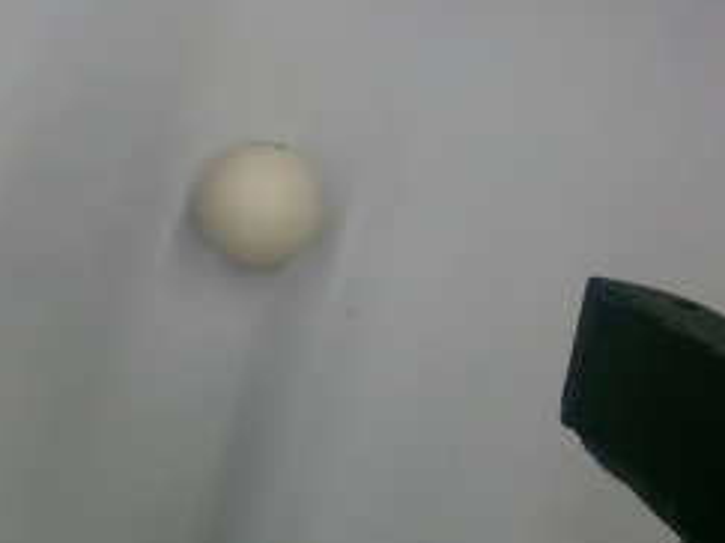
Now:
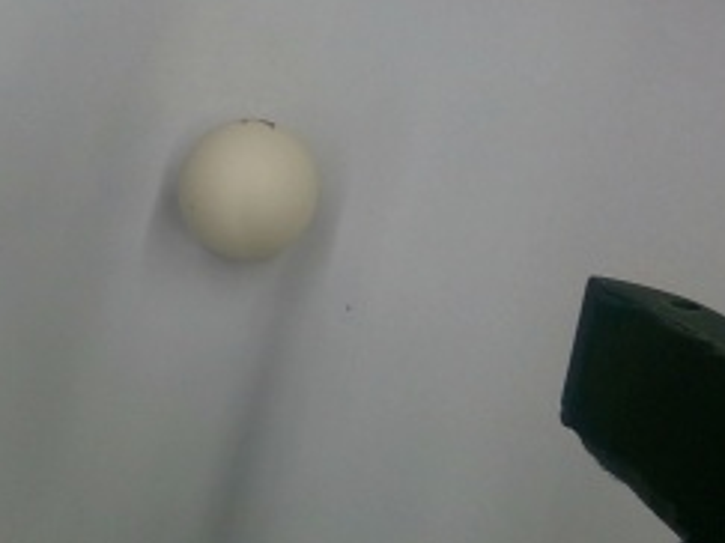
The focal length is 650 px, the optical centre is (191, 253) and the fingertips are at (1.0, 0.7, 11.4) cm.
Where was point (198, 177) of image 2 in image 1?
[215, 194]
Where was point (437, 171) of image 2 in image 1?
[435, 189]
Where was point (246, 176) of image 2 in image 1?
[256, 193]
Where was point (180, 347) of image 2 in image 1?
[195, 347]
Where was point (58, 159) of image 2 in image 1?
[91, 180]
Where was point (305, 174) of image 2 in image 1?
[311, 191]
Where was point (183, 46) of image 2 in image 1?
[206, 81]
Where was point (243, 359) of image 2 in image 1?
[253, 358]
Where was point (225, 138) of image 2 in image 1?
[239, 160]
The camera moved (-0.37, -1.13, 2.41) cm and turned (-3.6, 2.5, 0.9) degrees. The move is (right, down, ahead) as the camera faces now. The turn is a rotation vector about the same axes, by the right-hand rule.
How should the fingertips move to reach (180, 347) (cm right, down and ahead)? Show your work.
In image 1: (195, 347)
Lens distortion: small
With the camera's turn undone = (195, 347) rotated by (3.6, -2.5, -0.9) degrees = (168, 306)
Disparity in y = 306 - 347 = -41 px
Pixels from centre = 306 - 253 = 53 px
Depth = (focal length * move down - pixels from centre * move ahead) / disparity = (650 * (-1.13) - 53 * 2.41) / (-41) = (-734.5 - 127.73) / (-41) = -862.23 / (-41) = 21.0 cm
Right of the camera = (x - centre x) * depth / focal length = (180 - 191) * 21.0 / 650 = -0.4 cm
Down from the camera = (y - centre y) * depth / focal length = (347 - 253) * 21.0 / 650 = 3.0 cm
From the fingertips = (right, down, depth) - fingertips = (-0.4, 3.0, 21.0) - (1.0, 0.7, 11.4) = (-1.4, 2.3, 9.6) cm
Would the fingertips close on that exact spot? no
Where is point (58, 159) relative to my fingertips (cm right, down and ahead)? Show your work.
In image 1: (91, 180)
Lens distortion: small
With the camera's turn undone = (91, 180) rotated by (3.6, -2.5, -0.9) degrees = (59, 139)
Disparity in y = 139 - 159 = -20 px
Pixels from centre = 139 - 253 = -114 px
Depth = (focal length * move down - pixels from centre * move ahead) / disparity = (650 * (-1.13) - (-114) * 2.41) / (-20) = (-734.5 - (-274.74)) / (-20) = -459.76 / (-20) = 23.0 cm
Right of the camera = (x - centre x) * depth / focal length = (58 - 191) * 23.0 / 650 = -4.7 cm
Down from the camera = (y - centre y) * depth / focal length = (159 - 253) * 23.0 / 650 = -3.3 cm
From the fingertips = (right, down, depth) - fingertips = (-4.7, -3.3, 23.0) - (1.0, 0.7, 11.4) = (-5.7, -4.0, 11.6) cm
Would the fingertips close on that exact spot? no
